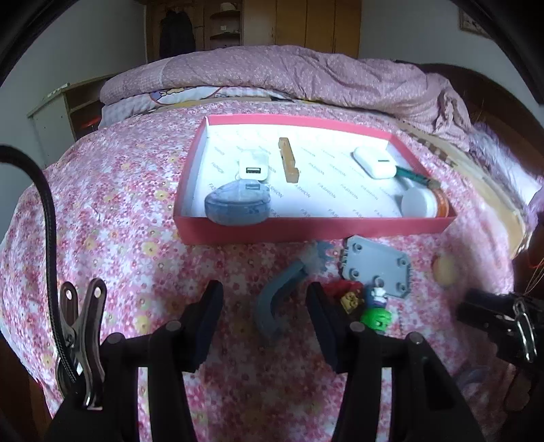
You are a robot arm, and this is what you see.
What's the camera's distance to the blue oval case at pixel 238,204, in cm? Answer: The depth is 11.5 cm.
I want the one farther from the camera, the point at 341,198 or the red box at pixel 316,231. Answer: The point at 341,198 sits farther back.
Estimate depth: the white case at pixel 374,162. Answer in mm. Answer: I'd say 211 mm.
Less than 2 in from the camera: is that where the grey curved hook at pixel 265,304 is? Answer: no
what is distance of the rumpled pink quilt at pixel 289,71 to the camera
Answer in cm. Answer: Close to 58.6 cm.
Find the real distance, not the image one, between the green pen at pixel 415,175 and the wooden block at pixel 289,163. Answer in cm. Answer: Around 15.7 cm.
